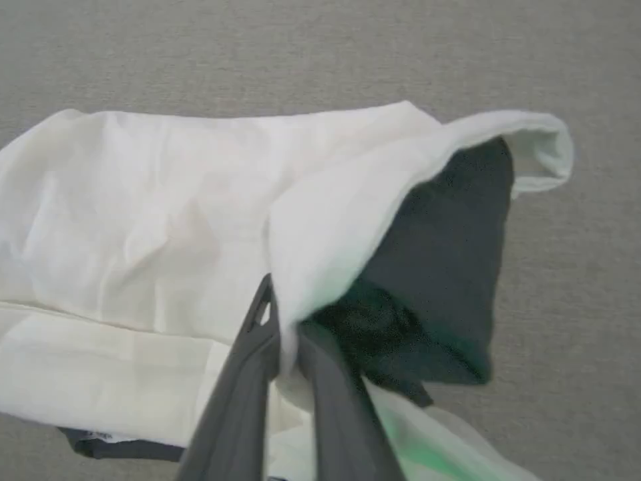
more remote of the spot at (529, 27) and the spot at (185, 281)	The spot at (529, 27).
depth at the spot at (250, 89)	22.4 centimetres.
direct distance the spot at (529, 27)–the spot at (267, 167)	21.4 centimetres.
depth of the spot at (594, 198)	18.9 centimetres.
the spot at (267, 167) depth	18.0 centimetres.
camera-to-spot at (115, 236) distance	16.4 centimetres.
